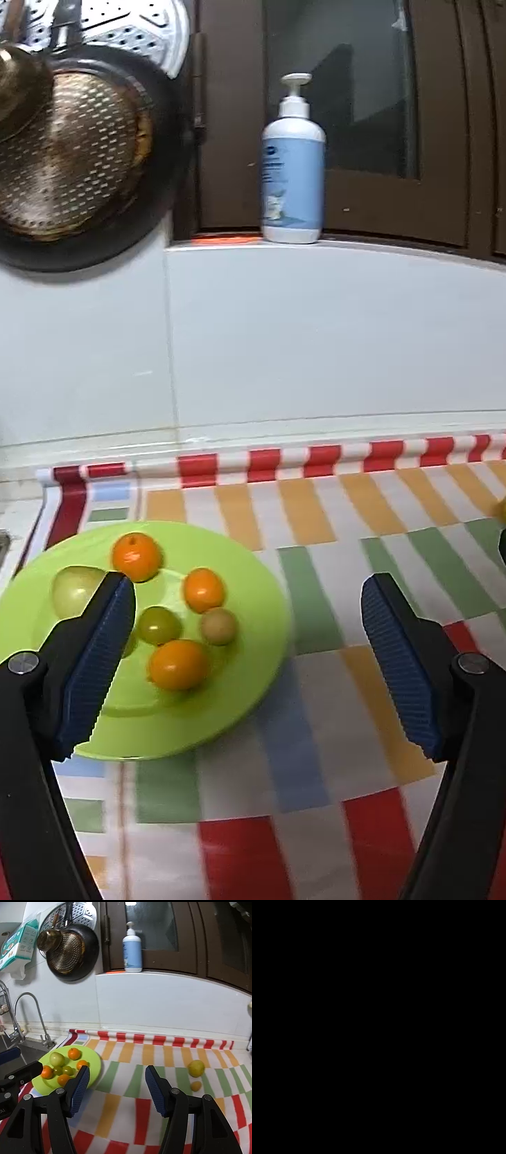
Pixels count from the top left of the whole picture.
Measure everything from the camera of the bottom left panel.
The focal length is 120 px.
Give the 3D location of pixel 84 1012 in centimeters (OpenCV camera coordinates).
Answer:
(-16.5, -6.3, 45.3)

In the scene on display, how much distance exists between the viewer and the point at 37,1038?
1.617ft

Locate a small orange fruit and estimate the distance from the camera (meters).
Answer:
(196, 1085), 0.233 meters

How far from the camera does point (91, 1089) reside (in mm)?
259

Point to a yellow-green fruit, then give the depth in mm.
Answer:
[196, 1068], 268 mm

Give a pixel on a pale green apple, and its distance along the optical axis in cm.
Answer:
(56, 1059), 29.7 cm

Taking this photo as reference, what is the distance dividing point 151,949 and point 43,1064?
1.802 ft

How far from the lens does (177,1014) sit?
0.391m

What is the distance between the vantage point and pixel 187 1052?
384 mm

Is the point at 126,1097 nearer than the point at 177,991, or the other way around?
the point at 126,1097

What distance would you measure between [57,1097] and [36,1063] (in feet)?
0.238

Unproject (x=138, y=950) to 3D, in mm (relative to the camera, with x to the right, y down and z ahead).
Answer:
(44, -252, 329)

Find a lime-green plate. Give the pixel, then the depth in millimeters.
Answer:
(94, 1060), 333 millimeters

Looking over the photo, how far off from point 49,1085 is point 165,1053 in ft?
1.219

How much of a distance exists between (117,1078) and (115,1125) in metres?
0.133

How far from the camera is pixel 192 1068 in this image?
0.276m

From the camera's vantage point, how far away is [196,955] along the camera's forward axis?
33.4 cm

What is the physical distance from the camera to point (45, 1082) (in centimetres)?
25.0

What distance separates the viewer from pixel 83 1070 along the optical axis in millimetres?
100

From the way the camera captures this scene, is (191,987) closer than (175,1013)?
Yes

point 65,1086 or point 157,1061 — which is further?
point 157,1061
